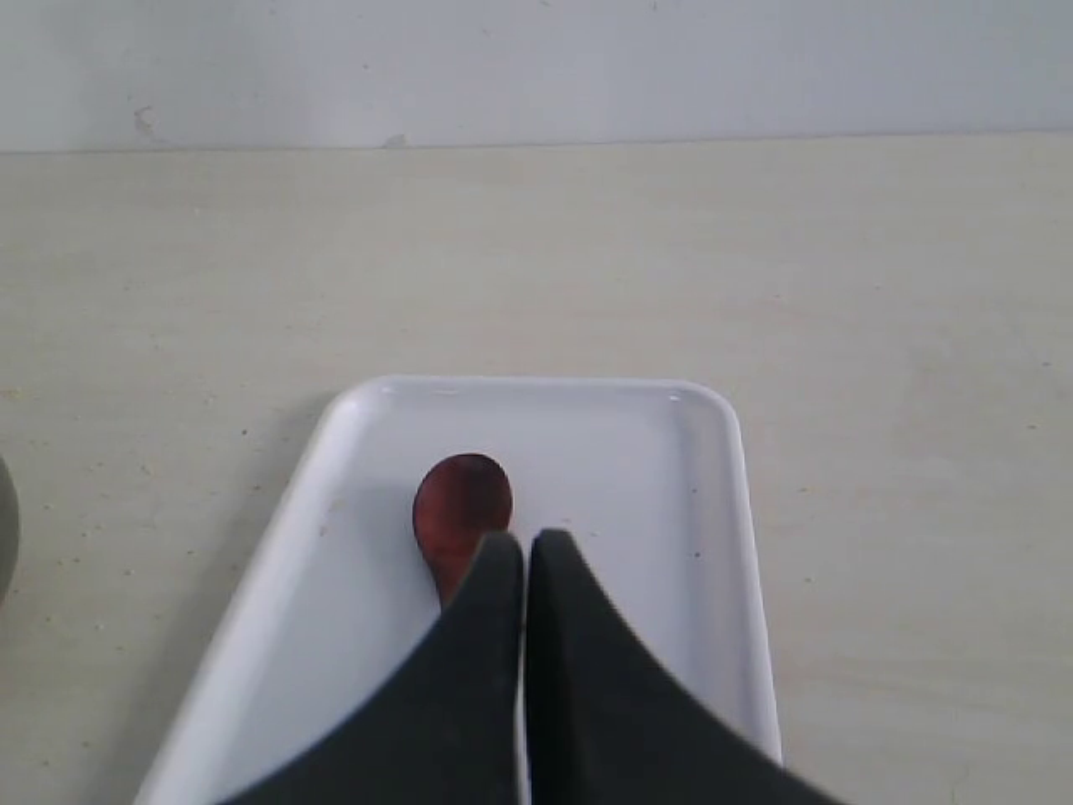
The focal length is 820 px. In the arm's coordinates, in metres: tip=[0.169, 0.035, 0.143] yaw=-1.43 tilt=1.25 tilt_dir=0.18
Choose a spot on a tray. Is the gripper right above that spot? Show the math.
Tray: pixel (713, 505)
Where the gripper would land: below the image
Gap right in the image: about 0.061 m
Gap up in the image: about 0.164 m
Image right, in the arm's axes = (cos(yaw), sin(yaw)) = (cos(-1.43), sin(-1.43)) = (0.140, -0.990)
Image up, in the arm's axes = (-sin(yaw), cos(yaw)) = (0.990, 0.140)
Move = gap right * image right + gap up * image up = 0.061 * (0.140, -0.990) + 0.164 * (0.990, 0.140) = (0.171, -0.037) m
Target = tip + move = (0.169, 0.035) + (0.171, -0.037) = (0.340, -0.002) m
Distance to move = sqrt(0.171^2 + (-0.037)^2) = 0.175 m
Lined up (within 0.02 m)? 0.175 >= 0.02, so no
